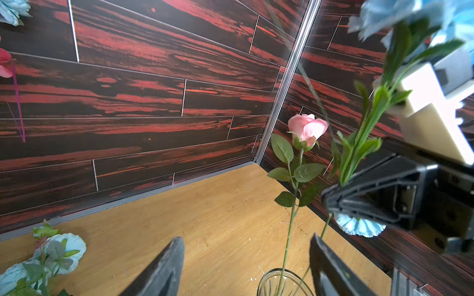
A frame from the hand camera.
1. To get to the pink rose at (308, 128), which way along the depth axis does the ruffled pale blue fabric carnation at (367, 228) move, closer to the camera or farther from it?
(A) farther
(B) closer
(A) farther
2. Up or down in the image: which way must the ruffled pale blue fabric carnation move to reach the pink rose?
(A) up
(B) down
(A) up
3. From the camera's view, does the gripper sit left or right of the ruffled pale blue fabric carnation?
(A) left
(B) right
(A) left
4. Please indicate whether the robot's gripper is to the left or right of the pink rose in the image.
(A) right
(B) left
(B) left
